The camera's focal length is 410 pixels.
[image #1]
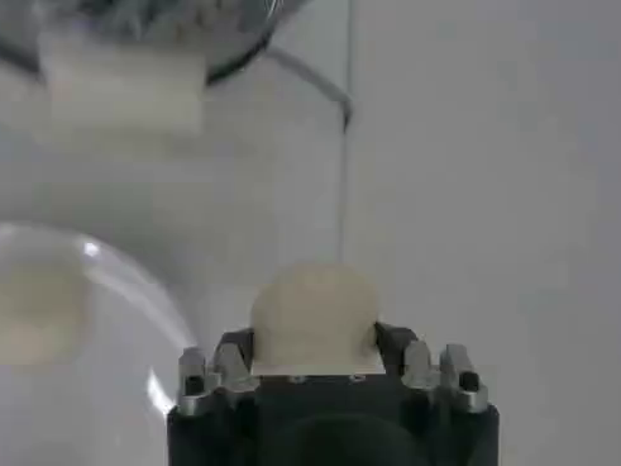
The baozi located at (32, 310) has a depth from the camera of 0.339 m.
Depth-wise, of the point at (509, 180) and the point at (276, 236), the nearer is the point at (276, 236).
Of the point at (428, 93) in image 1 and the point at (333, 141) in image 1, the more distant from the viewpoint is the point at (428, 93) in image 1.
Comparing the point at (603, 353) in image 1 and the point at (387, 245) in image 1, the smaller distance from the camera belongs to the point at (387, 245) in image 1.
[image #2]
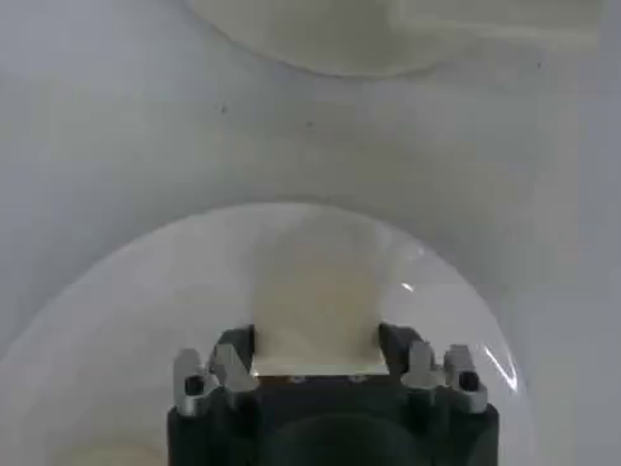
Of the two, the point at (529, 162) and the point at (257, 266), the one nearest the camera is the point at (257, 266).
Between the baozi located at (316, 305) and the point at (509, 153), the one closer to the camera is the baozi located at (316, 305).
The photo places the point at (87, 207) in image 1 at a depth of 0.379 m.
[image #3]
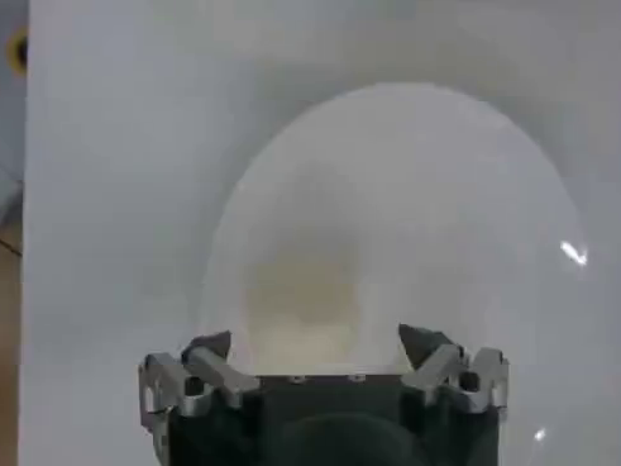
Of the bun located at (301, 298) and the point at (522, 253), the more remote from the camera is the point at (522, 253).
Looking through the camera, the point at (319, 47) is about 0.310 m away.
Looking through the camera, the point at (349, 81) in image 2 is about 0.258 m away.
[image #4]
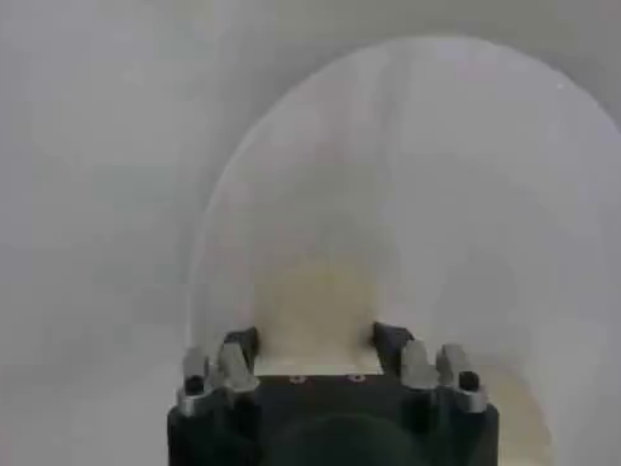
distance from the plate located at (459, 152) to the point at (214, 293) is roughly 0.174 m
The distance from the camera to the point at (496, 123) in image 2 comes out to 0.288 m.
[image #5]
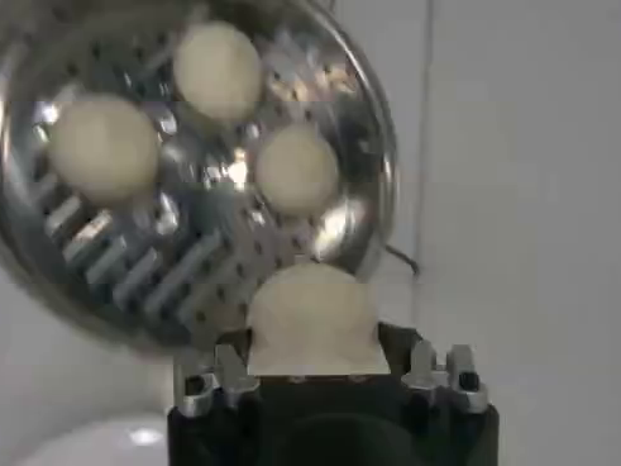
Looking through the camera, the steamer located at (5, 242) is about 0.228 m away.
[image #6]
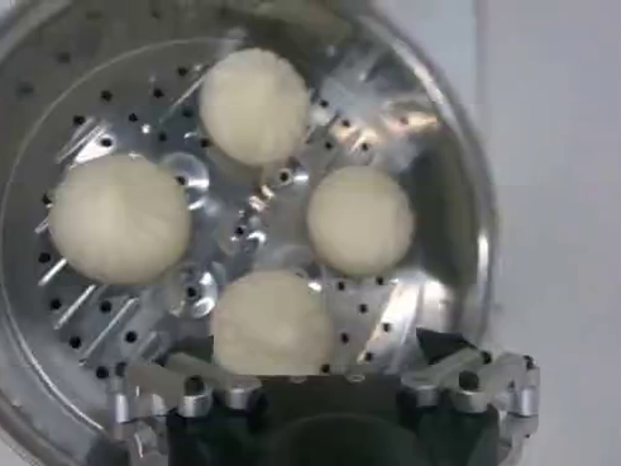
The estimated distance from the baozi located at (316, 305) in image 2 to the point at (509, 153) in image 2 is 0.179 m.
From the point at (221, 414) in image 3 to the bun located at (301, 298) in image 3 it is 0.178 m.
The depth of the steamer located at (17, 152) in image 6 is 0.233 m.
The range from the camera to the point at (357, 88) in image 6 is 0.304 m.
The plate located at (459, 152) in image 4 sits 0.265 m from the camera.
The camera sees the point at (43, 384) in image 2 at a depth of 0.188 m.
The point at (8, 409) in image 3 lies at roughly 0.885 m from the camera.
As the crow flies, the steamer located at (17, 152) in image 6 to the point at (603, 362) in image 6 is 0.650 m.
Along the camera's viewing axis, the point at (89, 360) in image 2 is 0.197 m out.
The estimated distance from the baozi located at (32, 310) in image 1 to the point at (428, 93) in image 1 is 0.612 m.
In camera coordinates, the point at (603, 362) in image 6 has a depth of 0.525 m.
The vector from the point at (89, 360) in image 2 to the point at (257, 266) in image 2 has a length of 0.094 m.
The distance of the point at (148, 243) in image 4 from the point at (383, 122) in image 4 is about 0.154 m.
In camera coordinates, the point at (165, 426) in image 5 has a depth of 0.410 m.
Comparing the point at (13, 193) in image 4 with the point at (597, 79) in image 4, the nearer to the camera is the point at (13, 193) in image 4.
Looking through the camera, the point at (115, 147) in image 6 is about 0.262 m away.
